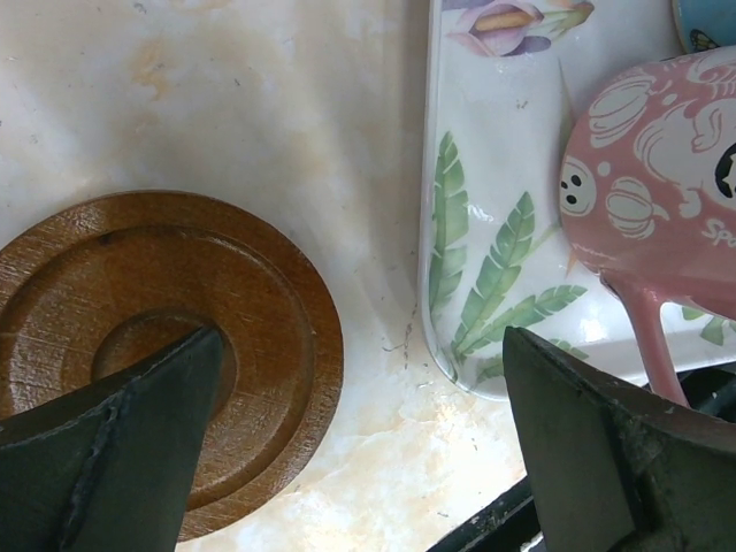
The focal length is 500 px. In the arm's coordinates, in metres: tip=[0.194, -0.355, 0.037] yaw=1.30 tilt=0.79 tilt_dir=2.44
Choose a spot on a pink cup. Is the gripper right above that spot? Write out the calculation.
Pink cup: at (697, 186)
Spot straight below the gripper: (341, 328)
Offset right in the image ≈ 0.082 m
Offset up in the image ≈ 0.045 m
Image right, in the arm's axes = (cos(yaw), sin(yaw)) = (cos(1.30), sin(1.30)) = (0.267, 0.964)
Image up, in the arm's axes = (-sin(yaw), cos(yaw)) = (-0.964, 0.267)
Move = offset right · image right + offset up · image up = 0.082 · (0.267, 0.964) + 0.045 · (-0.964, 0.267) = (-0.021, 0.091) m
Goal = tip + move = (0.194, -0.355) + (-0.021, 0.091) = (0.173, -0.264) m
Length of the move = √((-0.021)² + 0.091²) = 0.093 m
Lined up (within 0.02 m)? 0.093 ≥ 0.02, so no
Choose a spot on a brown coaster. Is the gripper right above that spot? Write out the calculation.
Brown coaster: at (145, 265)
Spot straight below the gripper: (341, 328)
Offset right in the image ≈ -0.058 m
Offset up in the image ≈ 0.023 m
Image right, in the arm's axes = (cos(yaw), sin(yaw)) = (cos(1.30), sin(1.30)) = (0.267, 0.964)
Image up, in the arm's axes = (-sin(yaw), cos(yaw)) = (-0.964, 0.267)
Move = offset right · image right + offset up · image up = -0.058 · (0.267, 0.964) + 0.023 · (-0.964, 0.267) = (-0.038, -0.050) m
Goal = tip + move = (0.194, -0.355) + (-0.038, -0.050) = (0.156, -0.405) m
Length of the move = √((-0.038)² + (-0.050)²) = 0.063 m
Lined up (within 0.02 m)? 0.063 ≥ 0.02, so no
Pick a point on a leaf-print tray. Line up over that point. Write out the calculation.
Leaf-print tray: at (524, 56)
Spot straight below the gripper: (341, 328)
Offset right in the image ≈ 0.069 m
Offset up in the image ≈ 0.090 m
Image right, in the arm's axes = (cos(yaw), sin(yaw)) = (cos(1.30), sin(1.30)) = (0.267, 0.964)
Image up, in the arm's axes = (-sin(yaw), cos(yaw)) = (-0.964, 0.267)
Move = offset right · image right + offset up · image up = 0.069 · (0.267, 0.964) + 0.090 · (-0.964, 0.267) = (-0.068, 0.091) m
Goal = tip + move = (0.194, -0.355) + (-0.068, 0.091) = (0.126, -0.264) m
Length of the move = √((-0.068)² + 0.091²) = 0.114 m
Lined up before moving (within 0.02 m)? 0.114 ≥ 0.02, so no
